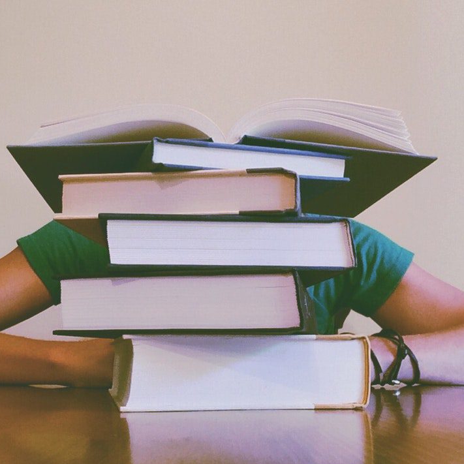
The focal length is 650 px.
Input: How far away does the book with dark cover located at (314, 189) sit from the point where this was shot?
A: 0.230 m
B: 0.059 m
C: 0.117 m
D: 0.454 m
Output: D
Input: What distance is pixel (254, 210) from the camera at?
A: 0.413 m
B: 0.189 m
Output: A
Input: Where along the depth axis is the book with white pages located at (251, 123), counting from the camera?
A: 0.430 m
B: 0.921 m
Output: A
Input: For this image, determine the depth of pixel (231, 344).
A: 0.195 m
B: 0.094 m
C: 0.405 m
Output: C
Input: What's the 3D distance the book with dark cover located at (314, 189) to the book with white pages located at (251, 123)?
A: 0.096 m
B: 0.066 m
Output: B
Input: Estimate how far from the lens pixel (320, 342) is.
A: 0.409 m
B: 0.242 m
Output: A
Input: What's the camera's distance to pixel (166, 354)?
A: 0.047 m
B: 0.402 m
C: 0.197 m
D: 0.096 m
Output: B
